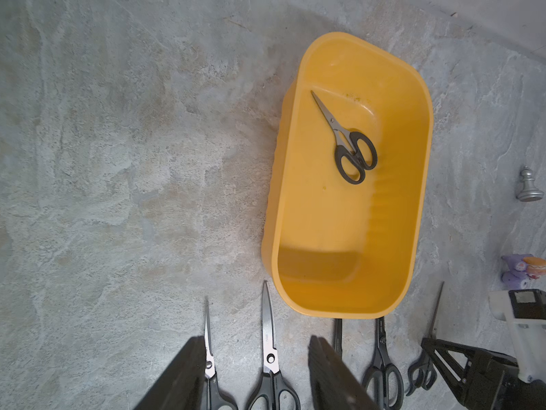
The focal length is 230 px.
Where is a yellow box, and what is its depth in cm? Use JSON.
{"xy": [341, 229], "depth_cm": 28.4}
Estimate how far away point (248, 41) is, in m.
0.24
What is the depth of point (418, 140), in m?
0.25
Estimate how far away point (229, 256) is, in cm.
24.4
